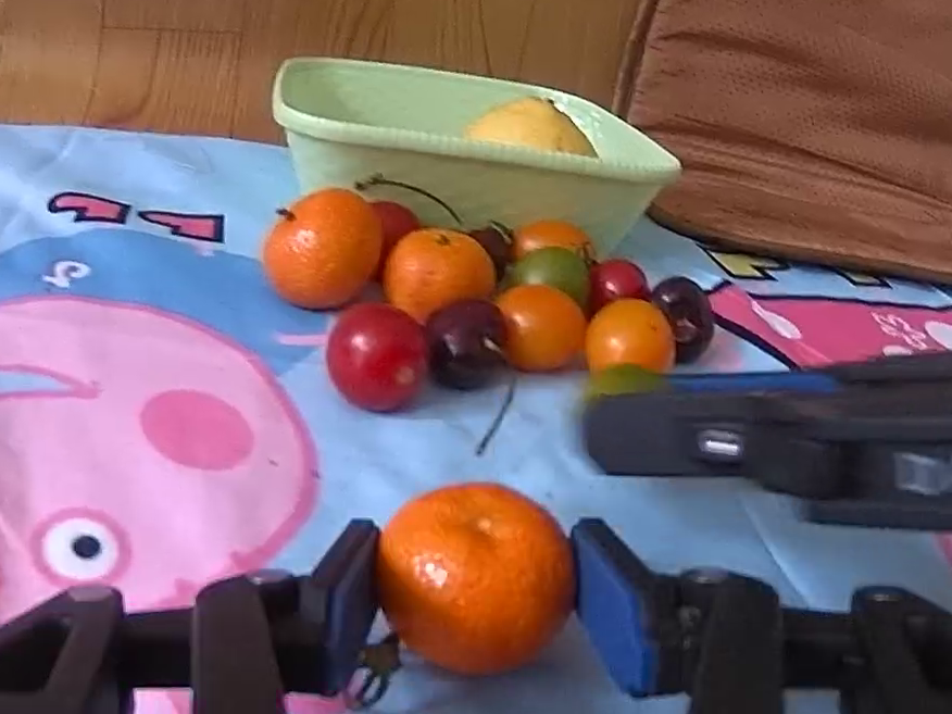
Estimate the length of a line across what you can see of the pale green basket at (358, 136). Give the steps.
Real size ≈ 15.6 cm
Edge pixels: (273, 112), (662, 190)
Size in pixels = √((662 − 273)² + (190 − 112)²) = 397 px
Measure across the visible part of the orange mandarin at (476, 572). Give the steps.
Real size ≈ 3.5 cm
Edge pixels: (476, 483), (476, 676)
Size in pixels = 676 − 483 = 193 px
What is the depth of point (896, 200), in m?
0.558
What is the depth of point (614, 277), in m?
0.289
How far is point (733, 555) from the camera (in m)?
0.200
